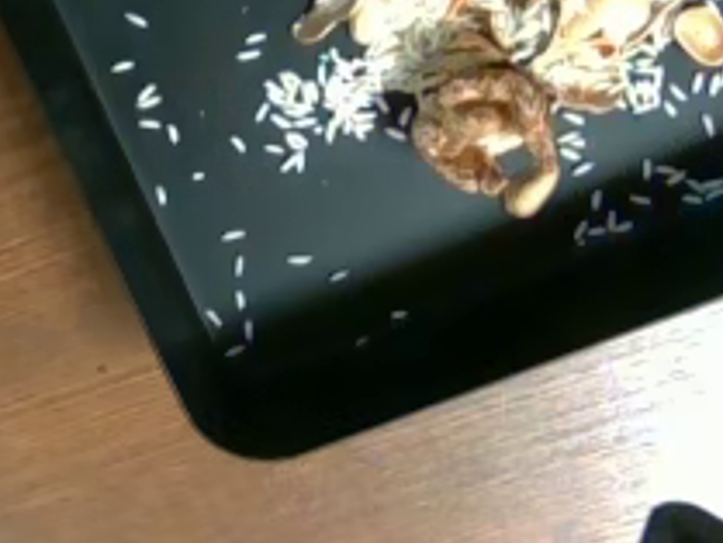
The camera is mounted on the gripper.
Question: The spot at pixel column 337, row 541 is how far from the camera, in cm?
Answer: 38.9

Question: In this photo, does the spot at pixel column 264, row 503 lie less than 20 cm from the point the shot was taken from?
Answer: no

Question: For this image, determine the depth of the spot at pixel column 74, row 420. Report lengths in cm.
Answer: 36.1

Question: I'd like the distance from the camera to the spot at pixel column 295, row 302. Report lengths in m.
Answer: 0.355

